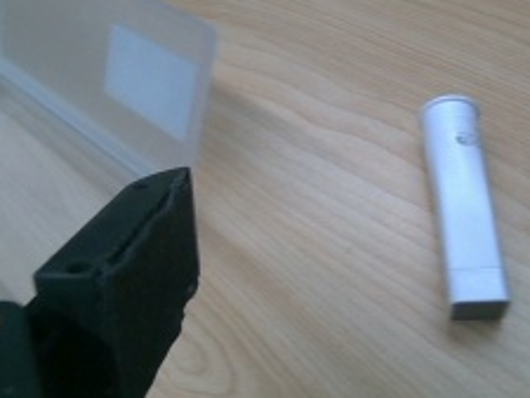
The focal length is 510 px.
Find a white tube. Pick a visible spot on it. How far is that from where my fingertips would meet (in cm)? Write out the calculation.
Where the fingertips would meet: at (379, 187), depth ≈ 11.2 cm
White tube: at (472, 257), depth ≈ 17.4 cm
Ahead = object depth - fingertip depth = 17.4 - 11.2 = 6.2 cm
Right of the fingertips ≈ 3.7 cm
Down from the fingertips ≈ 2.8 cm
Straight-line distance = √(ahead² + right² + down²) = √(6.2² + 3.7² + 2.8²) = 7.7 cm
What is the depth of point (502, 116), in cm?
23.9
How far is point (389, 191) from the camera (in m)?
0.219
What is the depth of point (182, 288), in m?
0.084
